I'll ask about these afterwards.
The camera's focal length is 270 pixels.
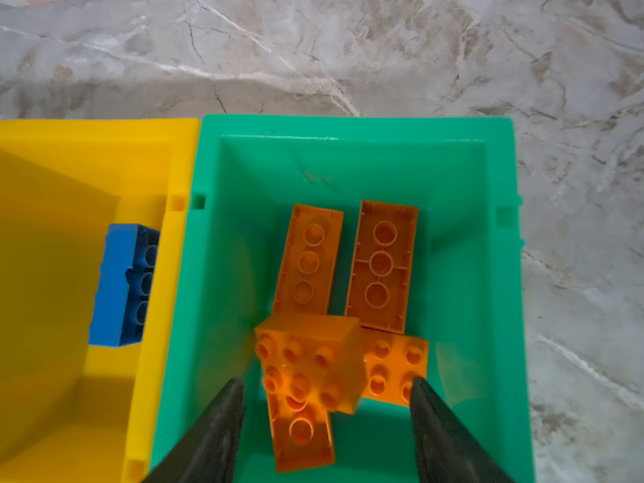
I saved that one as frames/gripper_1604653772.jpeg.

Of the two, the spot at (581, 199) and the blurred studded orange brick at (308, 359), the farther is the spot at (581, 199).
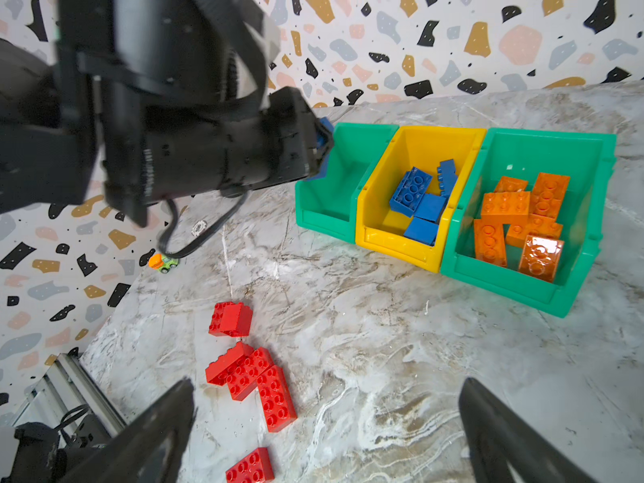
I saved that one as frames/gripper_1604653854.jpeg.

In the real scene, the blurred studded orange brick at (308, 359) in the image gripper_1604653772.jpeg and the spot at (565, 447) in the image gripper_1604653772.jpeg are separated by 0.151 m, point to point.
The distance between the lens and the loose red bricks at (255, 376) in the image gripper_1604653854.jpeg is 0.366 m.
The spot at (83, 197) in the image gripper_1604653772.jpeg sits 0.175 m from the camera.
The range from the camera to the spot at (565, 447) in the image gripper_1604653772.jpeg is 0.142 m.
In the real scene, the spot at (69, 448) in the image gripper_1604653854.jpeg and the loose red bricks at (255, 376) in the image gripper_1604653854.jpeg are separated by 0.280 m, point to point.
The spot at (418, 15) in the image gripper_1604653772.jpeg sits 0.195 m from the camera.
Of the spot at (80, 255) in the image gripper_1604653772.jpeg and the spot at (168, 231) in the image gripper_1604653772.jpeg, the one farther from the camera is the spot at (80, 255) in the image gripper_1604653772.jpeg.
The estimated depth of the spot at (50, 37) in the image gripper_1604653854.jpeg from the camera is 0.506 m.
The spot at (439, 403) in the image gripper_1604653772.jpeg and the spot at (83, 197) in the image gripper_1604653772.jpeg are 0.221 m apart.
